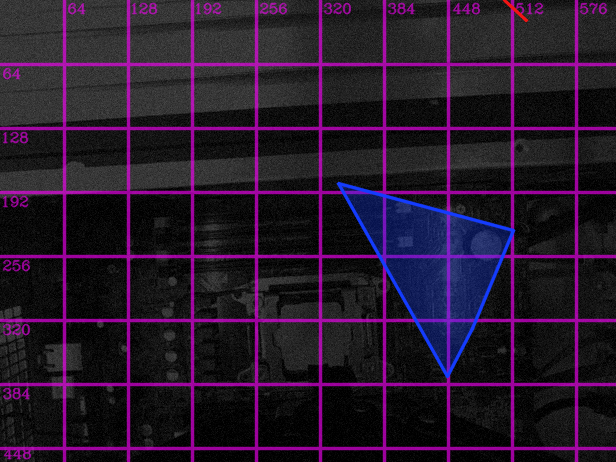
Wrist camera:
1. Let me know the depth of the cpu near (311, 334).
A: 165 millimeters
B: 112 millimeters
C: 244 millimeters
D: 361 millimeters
C: 244 millimeters
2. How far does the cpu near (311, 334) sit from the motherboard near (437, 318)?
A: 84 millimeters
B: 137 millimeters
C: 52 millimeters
A: 84 millimeters
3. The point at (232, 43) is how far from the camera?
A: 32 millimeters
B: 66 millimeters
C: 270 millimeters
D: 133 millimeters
C: 270 millimeters
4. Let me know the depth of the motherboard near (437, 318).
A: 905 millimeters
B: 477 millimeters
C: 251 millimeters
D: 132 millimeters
C: 251 millimeters
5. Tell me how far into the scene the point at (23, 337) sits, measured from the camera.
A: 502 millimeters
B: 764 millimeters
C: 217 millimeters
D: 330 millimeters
C: 217 millimeters
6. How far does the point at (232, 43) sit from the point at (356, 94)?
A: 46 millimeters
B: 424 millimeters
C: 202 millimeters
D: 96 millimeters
D: 96 millimeters
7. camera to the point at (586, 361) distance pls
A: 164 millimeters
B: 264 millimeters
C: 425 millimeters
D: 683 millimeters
B: 264 millimeters
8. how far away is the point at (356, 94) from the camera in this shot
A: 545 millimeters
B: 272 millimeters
B: 272 millimeters
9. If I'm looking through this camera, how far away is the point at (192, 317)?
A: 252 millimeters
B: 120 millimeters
A: 252 millimeters
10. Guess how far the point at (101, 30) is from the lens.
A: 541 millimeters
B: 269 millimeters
B: 269 millimeters
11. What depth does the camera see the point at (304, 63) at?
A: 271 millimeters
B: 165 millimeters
A: 271 millimeters
